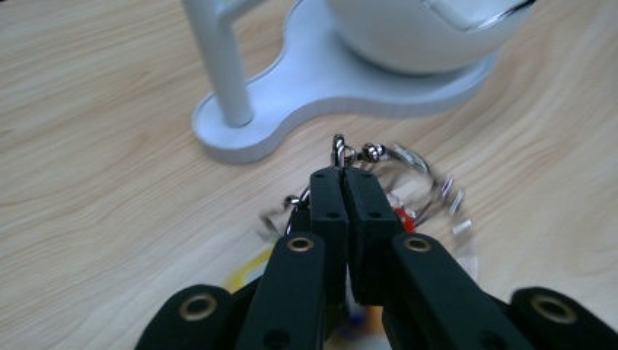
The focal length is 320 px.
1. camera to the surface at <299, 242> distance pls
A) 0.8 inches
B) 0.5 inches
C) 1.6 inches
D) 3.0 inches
D)
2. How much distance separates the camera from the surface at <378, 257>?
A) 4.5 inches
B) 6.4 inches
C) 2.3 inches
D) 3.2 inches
D)
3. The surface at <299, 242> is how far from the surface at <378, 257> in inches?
0.8 inches
